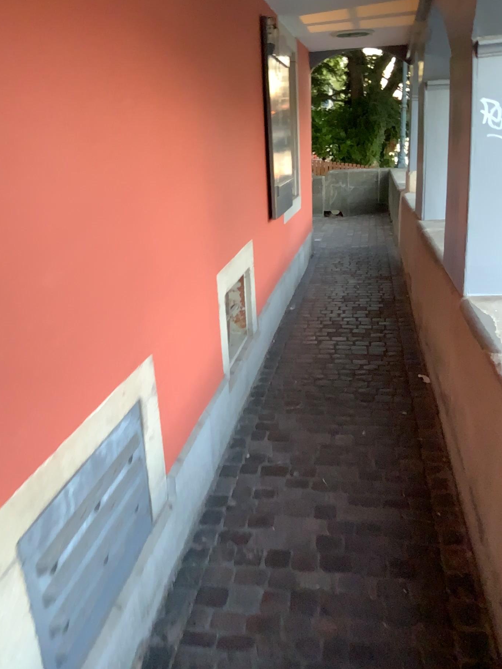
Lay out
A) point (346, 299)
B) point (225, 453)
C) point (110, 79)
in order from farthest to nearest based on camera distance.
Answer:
point (346, 299)
point (225, 453)
point (110, 79)

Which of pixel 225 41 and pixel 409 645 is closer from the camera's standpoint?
pixel 409 645

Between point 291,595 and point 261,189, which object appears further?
point 261,189

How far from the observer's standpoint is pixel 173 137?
2069mm

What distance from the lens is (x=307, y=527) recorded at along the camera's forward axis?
2.16 meters

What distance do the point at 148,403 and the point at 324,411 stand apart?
1.49m

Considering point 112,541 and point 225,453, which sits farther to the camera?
point 225,453

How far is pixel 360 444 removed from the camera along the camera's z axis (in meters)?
2.70

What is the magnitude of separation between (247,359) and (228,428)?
0.72m

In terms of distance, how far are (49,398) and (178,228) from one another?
104 centimetres

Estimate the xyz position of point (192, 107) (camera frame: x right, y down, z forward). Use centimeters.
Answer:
(-23, -90, 232)

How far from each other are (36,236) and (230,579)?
1308 millimetres

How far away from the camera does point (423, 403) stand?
3050 mm

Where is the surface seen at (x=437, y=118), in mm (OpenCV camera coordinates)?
(1280, -1488, 4033)

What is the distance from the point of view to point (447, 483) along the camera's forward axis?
7.77 ft

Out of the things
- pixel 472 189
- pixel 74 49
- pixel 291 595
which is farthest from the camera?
pixel 472 189

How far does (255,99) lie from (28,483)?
3.08 meters

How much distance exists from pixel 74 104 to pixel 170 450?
1.15 metres

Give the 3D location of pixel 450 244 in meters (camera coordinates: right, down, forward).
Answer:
(0.80, -0.36, 2.34)

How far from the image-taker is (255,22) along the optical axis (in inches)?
139

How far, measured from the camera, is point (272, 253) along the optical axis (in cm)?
439

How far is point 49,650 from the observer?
120cm

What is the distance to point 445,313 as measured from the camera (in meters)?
2.75
